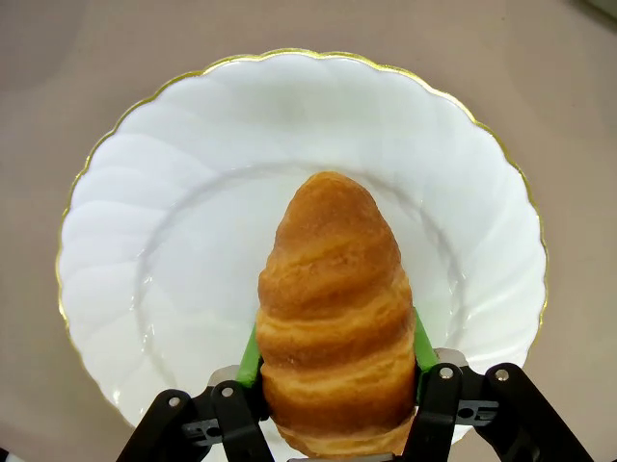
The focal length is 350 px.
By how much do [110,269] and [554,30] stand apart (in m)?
0.222

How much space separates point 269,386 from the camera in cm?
10.3

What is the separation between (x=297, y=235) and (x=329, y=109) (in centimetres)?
4.4

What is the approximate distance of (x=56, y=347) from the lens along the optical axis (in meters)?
0.163

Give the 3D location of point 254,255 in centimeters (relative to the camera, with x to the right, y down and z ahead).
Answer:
(-2.1, 0.7, 13.4)

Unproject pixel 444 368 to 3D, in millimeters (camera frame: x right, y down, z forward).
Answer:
(42, 41, 97)

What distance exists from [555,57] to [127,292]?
0.706 ft

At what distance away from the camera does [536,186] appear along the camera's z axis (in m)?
0.132

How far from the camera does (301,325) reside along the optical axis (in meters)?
0.100

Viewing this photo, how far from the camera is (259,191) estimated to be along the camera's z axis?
0.124m

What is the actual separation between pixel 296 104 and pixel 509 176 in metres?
0.082

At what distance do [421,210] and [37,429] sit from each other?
33.4 centimetres

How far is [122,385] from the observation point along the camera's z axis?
0.153 meters

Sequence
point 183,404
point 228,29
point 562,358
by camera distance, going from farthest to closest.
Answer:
point 562,358 > point 228,29 > point 183,404

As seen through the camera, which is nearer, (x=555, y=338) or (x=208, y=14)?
(x=208, y=14)

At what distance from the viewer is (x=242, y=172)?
121mm

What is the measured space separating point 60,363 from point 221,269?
0.456ft

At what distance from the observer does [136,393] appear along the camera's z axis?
15.5 cm

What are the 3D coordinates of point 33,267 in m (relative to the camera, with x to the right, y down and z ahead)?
(-0.147, 0.016, 0.145)

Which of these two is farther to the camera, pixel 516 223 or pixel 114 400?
pixel 114 400

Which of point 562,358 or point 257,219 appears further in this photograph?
point 562,358

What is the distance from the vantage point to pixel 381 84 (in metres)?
0.107

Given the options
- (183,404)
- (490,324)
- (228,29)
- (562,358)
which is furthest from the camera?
(562,358)
